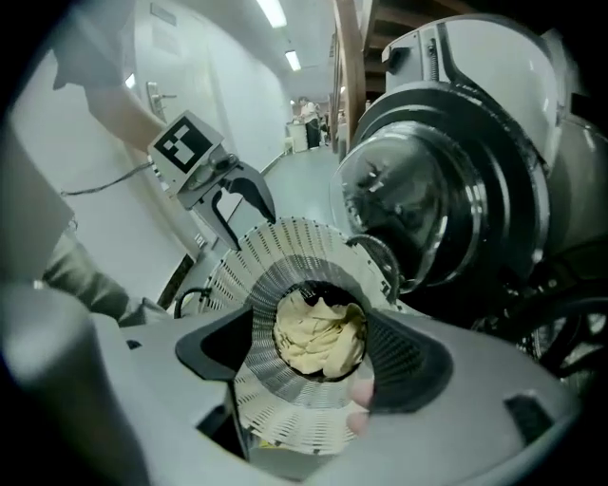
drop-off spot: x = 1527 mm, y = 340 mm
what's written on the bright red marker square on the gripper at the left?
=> the marker square isn't red, it's black and white, and it has a blocky pattern rather than writing.
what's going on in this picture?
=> a gripper's black-tipped jaws are around a pale woven basket with crumpled cream fabric in it, next to a big round-doored machine in a hallway, with another gripper reaching in from the left.
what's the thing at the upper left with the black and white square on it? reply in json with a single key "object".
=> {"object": "robot gripper"}
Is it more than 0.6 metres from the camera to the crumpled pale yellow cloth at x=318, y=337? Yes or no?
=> no
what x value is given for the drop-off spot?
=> the drop-off spot's x value is 1527 mm.
